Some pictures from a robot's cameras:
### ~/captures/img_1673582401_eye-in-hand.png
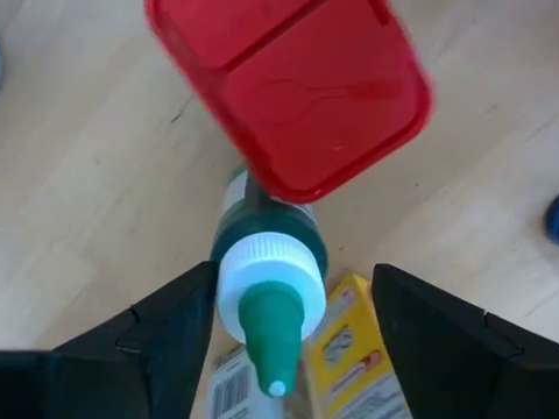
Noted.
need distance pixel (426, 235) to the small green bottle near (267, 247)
0.128 m
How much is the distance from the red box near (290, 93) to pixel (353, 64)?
0.015 m
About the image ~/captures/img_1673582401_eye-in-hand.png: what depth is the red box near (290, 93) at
0.087 m
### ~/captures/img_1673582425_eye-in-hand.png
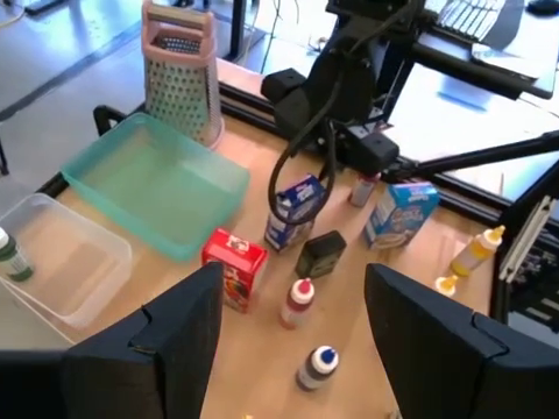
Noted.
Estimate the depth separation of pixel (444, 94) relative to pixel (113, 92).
0.400 m
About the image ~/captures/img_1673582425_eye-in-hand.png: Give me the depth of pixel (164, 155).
0.694 m
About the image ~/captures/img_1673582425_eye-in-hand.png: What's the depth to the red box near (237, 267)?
0.453 m
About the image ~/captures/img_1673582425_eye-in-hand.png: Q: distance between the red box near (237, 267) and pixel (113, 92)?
2.028 m
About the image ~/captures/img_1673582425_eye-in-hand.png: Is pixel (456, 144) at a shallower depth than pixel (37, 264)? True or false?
False
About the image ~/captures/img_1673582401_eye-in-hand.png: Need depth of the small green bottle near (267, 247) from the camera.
0.091 m
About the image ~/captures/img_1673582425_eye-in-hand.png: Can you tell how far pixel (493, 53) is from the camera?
1.001 m
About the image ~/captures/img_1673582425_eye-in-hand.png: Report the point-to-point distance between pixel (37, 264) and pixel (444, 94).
2.574 m
